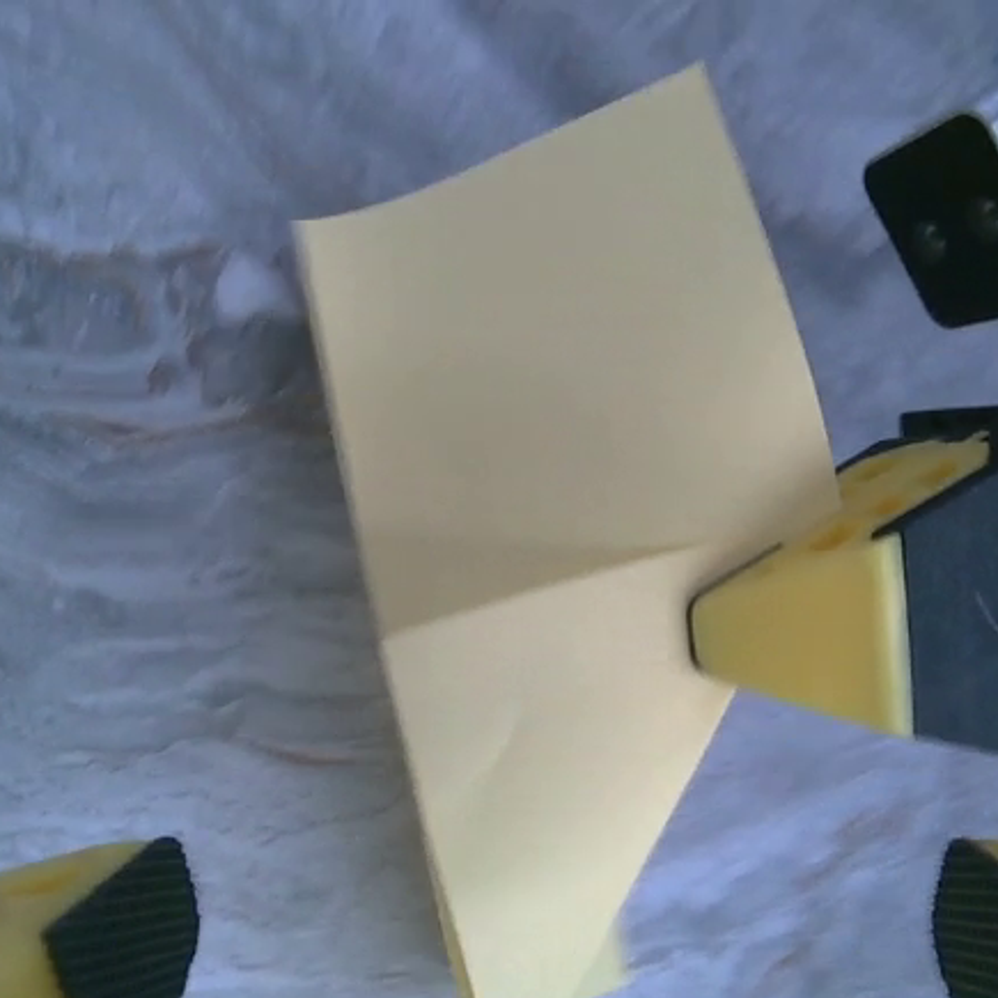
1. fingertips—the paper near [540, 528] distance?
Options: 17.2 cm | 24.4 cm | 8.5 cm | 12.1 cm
8.5 cm
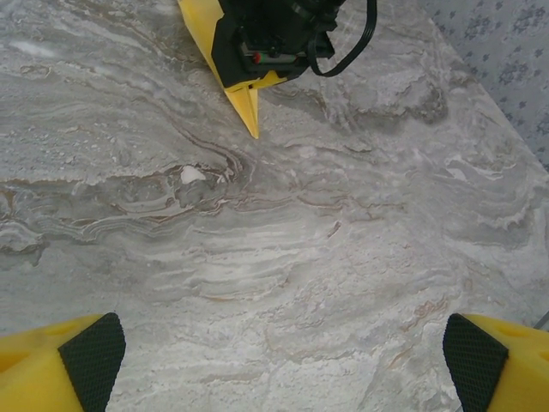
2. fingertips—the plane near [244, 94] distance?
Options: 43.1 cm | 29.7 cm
29.7 cm
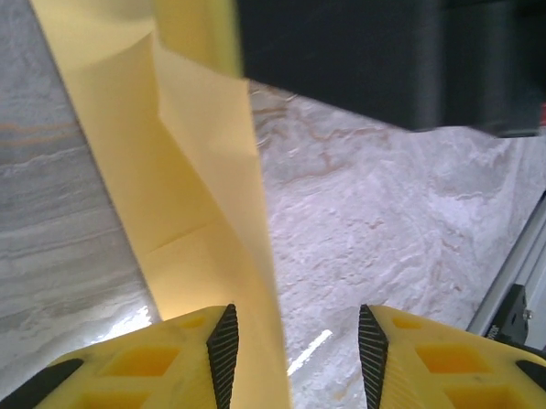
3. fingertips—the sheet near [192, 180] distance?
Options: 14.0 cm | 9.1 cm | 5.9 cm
5.9 cm
